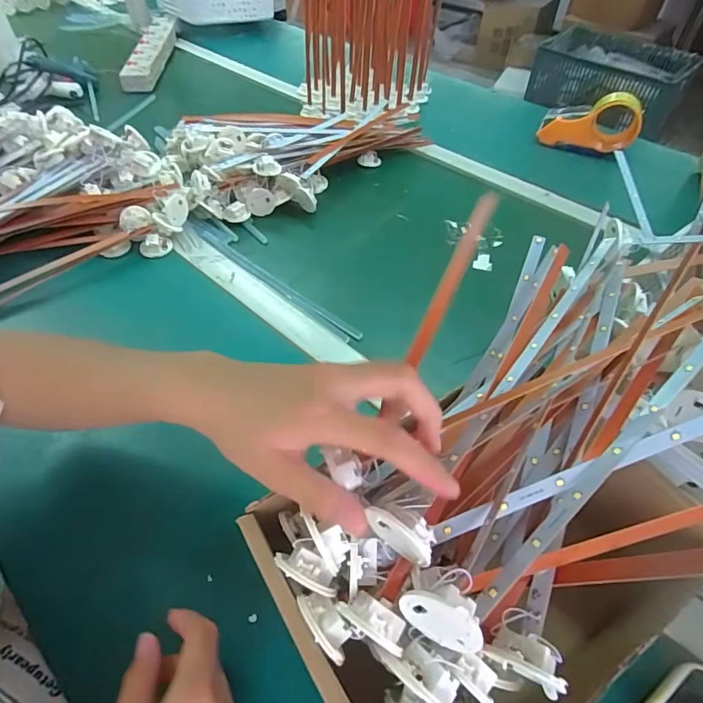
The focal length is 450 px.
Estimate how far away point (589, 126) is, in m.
0.723
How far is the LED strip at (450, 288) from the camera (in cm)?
31.2
